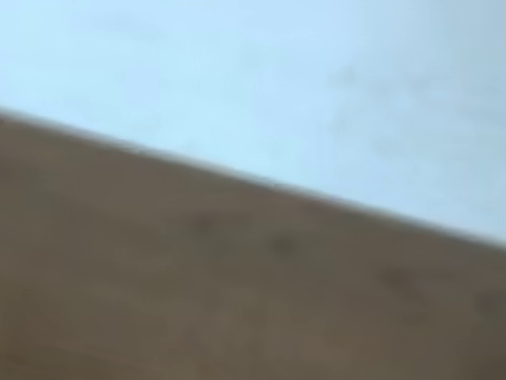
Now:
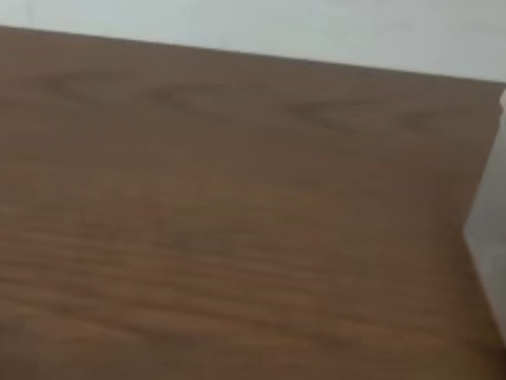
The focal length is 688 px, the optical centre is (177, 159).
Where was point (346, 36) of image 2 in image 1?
[447, 208]
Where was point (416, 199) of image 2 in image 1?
out of view
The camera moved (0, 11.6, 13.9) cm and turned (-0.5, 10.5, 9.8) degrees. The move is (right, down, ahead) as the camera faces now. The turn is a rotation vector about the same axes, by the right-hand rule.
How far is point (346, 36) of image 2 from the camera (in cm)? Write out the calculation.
In image 1: (447, 208)
Lens distortion: small
Without the rotation = (447, 208) rotated by (0.5, -10.5, -9.8) degrees = (314, 166)
Disparity in y = 166 - 36 = 130 px
Pixels from centre = 166 - 159 = 7 px
Depth = (focal length · move down - pixels from centre · move ahead) / disparity = (688 · 11.6 - 7 · 13.9) / 130 = (7980.8 - 97.3) / 130 = 7883.5 / 130 = 60.6 cm
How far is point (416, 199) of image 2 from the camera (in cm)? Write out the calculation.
In image 1: out of view, so can't triangulate
Depth by eye ≈ 46.0 cm
